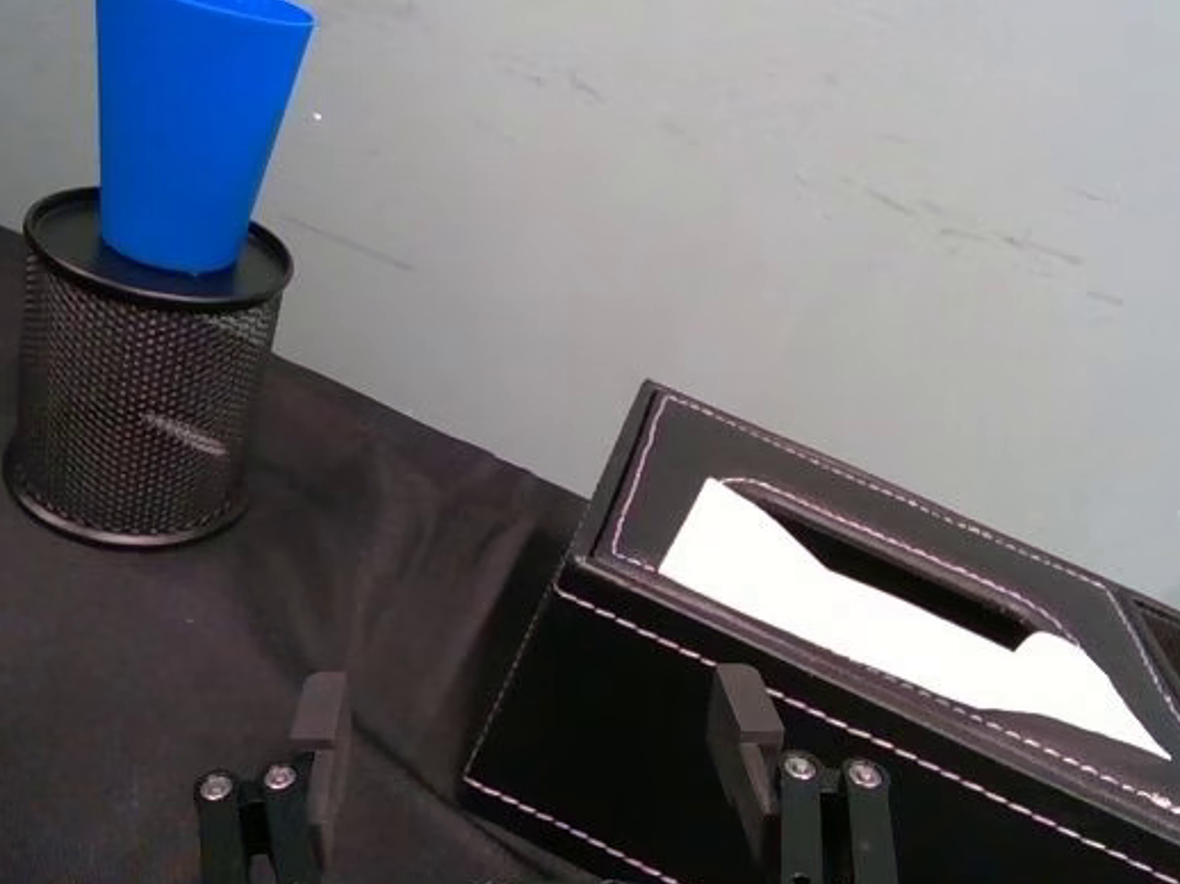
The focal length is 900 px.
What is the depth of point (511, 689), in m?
0.236
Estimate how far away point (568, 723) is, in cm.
23.4
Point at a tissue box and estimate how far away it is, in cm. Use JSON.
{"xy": [1046, 832], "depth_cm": 20.3}
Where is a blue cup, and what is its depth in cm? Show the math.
Location: (201, 53)
Opposite edges: (98, 93), (271, 148)
Span in pixels = sqrt((271 - 98)**2 + (148 - 93)**2) = 182 px
True span ~ 5.1 cm
Distance = focal length * true span / span in pixels = 900 * 5.1 / 182 = 25.2 cm
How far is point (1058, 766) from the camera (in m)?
0.203
